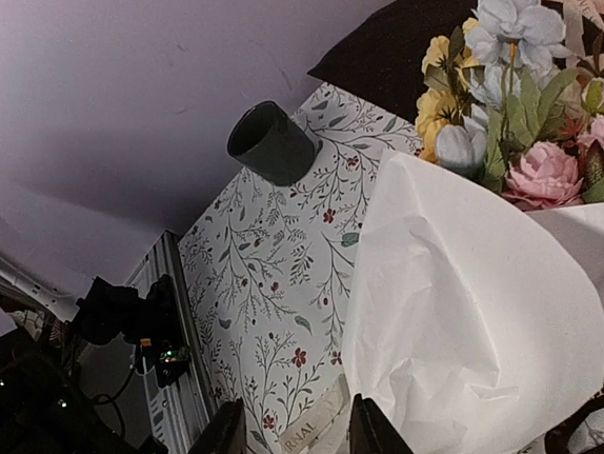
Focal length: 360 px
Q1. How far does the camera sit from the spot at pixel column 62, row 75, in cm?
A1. 44.8 centimetres

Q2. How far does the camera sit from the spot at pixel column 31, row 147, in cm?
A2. 48.6 centimetres

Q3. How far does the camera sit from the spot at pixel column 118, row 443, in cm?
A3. 28.2 centimetres

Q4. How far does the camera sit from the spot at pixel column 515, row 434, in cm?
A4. 16.0 centimetres

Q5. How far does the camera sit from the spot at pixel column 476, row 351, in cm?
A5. 19.1 centimetres

